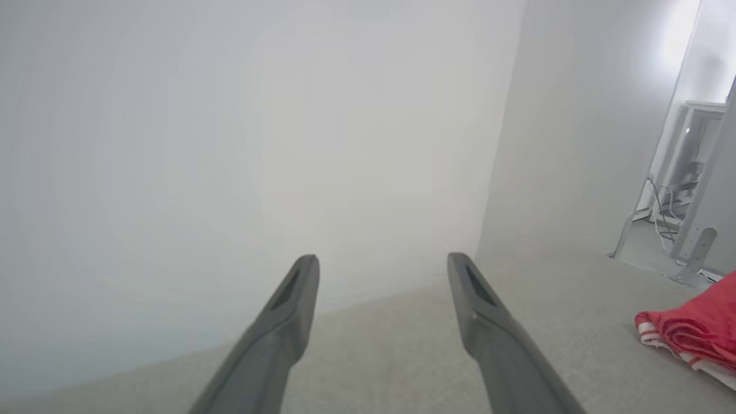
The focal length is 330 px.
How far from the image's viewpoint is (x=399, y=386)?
228mm

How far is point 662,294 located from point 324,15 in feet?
1.661

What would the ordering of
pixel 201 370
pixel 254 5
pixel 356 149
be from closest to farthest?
pixel 201 370, pixel 254 5, pixel 356 149

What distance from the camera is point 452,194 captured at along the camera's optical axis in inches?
22.95

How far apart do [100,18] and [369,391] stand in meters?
0.376

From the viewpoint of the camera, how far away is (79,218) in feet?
1.070

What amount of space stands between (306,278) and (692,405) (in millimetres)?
303

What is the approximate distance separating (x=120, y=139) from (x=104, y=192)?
0.181 feet

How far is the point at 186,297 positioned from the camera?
0.398 metres

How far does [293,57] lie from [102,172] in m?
0.229

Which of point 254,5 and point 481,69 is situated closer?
point 254,5

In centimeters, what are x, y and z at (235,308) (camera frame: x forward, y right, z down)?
(43.3, -17.3, 13.3)

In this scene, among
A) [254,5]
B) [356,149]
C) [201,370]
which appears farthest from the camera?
[356,149]

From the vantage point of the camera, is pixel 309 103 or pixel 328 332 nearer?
pixel 328 332

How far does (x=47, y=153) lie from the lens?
0.300 metres

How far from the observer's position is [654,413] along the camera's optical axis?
20.2cm

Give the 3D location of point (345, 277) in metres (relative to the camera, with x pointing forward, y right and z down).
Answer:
(0.511, -0.034, 0.111)

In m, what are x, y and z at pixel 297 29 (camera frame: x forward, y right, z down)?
(0.368, -0.078, -0.200)

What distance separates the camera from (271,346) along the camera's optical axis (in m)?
0.069

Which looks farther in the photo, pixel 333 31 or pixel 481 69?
pixel 481 69

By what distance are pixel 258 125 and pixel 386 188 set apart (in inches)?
8.18

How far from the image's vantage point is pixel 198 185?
37.3 centimetres

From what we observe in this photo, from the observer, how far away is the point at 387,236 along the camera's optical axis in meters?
0.535
